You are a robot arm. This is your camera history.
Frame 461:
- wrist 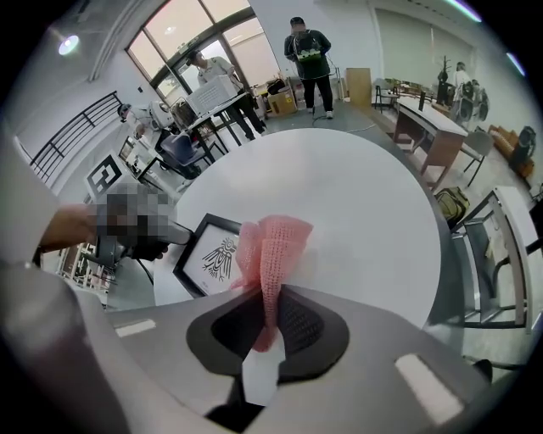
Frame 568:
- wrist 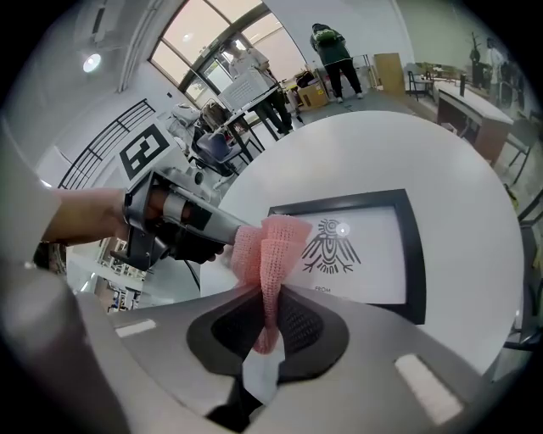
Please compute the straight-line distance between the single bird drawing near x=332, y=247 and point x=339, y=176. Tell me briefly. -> The distance is about 102 millimeters.
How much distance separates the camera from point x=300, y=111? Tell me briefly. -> Point x=300, y=111 sits about 2415 millimeters away.
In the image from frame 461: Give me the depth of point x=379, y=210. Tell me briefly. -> 126 millimeters, roughly.
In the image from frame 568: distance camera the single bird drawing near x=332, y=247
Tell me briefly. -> Close to 128 millimeters.
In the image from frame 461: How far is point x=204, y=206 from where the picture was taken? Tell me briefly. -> It's about 257 millimeters away.
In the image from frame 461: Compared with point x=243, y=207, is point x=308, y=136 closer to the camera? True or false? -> false
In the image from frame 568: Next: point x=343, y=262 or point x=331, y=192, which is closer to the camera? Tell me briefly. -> Point x=343, y=262 sits closer.
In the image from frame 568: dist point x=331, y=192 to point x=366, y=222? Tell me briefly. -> About 61 millimeters apart.
